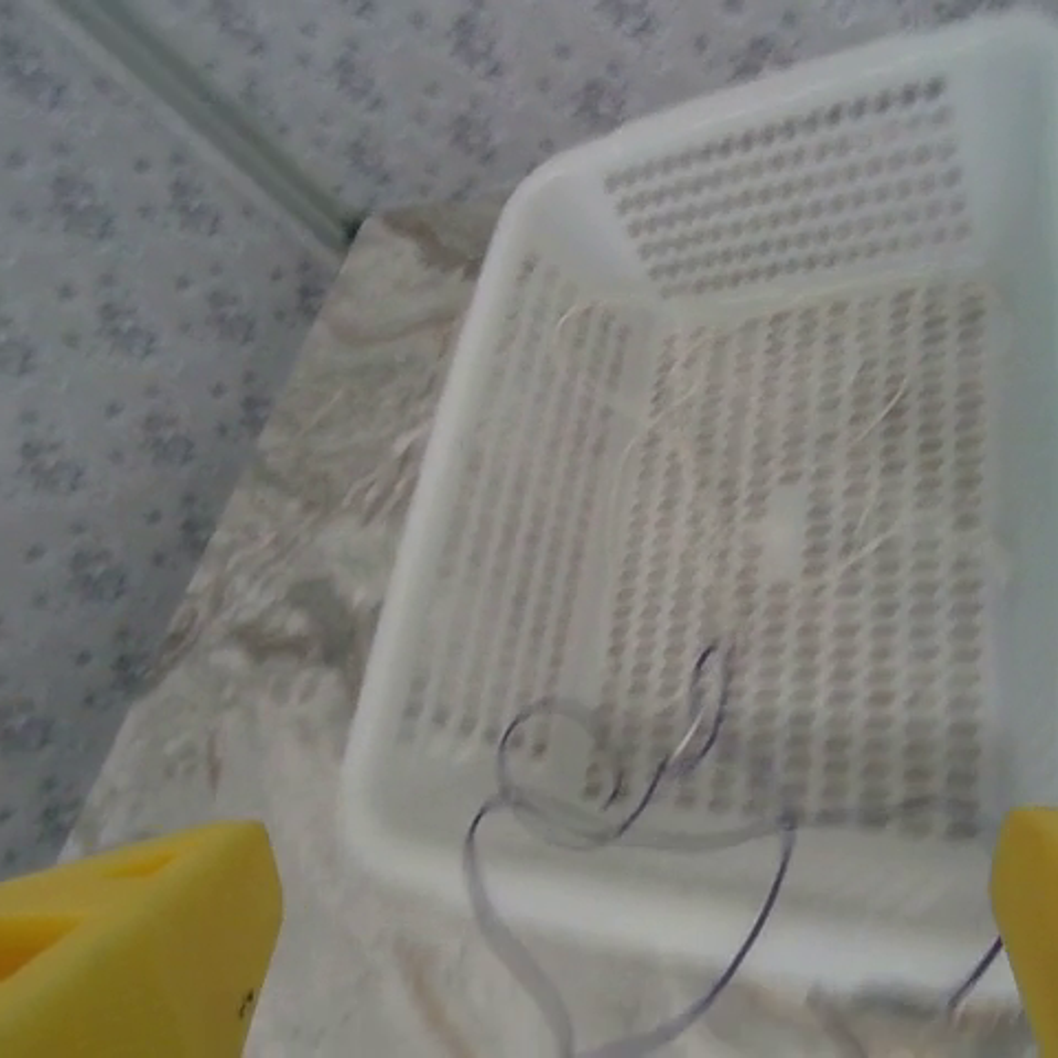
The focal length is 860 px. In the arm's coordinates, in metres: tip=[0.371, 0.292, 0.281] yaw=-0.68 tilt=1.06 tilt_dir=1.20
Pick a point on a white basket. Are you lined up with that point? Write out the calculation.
White basket: pixel (845, 241)
Going straight down, the gripper lands at: (940, 955)
Error right in the picture ≈ 0.006 m, ignoring height (the point only appears left of the landing spot because of the viewpoint)
Error up in the picture ≈ 0.319 m
Picture right, in the arm's axes = (cos(yaw), sin(yaw)) = (cos(-0.68), sin(-0.68)) = (0.778, -0.629)
Picture up, in the arm's axes = (-sin(yaw), cos(yaw)) = (0.629, 0.778)
Move = error right · picture right + error up · picture up = 0.006 · (0.778, -0.629) + 0.319 · (0.629, 0.778) = (0.205, 0.244) m
New position = tip + move = (0.371, 0.292) + (0.205, 0.244) = (0.576, 0.536) m
Length of the move = √(0.205² + 0.244²) = 0.319 m
Lined up (within 0.02 m)? 0.319 ≥ 0.02, so no
